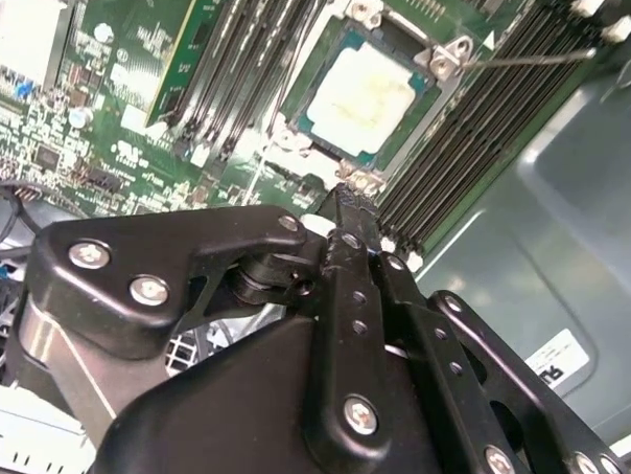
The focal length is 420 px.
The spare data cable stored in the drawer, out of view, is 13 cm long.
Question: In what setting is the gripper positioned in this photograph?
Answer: Inside an open computer chassis

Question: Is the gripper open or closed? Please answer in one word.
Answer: Closed

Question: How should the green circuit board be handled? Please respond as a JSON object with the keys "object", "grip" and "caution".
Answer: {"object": "green circuit board", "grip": "hold by the edges", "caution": "avoid static discharge and pressure on the components"}

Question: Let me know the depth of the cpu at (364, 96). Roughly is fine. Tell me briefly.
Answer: Estimated at 8 inches.

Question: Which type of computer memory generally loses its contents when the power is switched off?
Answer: Volatile memory, such as RAM

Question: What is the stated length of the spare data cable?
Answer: 13 cm

